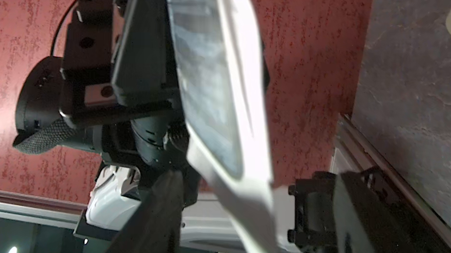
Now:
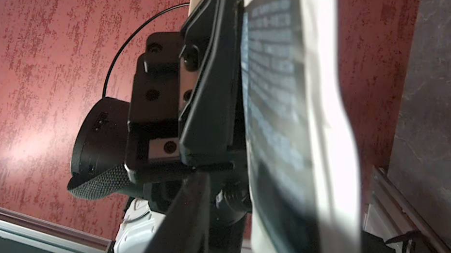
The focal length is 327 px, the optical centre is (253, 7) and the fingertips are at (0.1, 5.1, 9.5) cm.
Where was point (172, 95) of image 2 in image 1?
[107, 41]
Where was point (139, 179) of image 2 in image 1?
[77, 123]
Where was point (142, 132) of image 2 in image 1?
[78, 79]
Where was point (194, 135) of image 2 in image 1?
[126, 74]
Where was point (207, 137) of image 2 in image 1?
[140, 75]
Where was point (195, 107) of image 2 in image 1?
[124, 45]
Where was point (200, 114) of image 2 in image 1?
[129, 52]
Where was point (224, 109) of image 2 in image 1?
[154, 47]
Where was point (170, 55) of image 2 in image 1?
[105, 3]
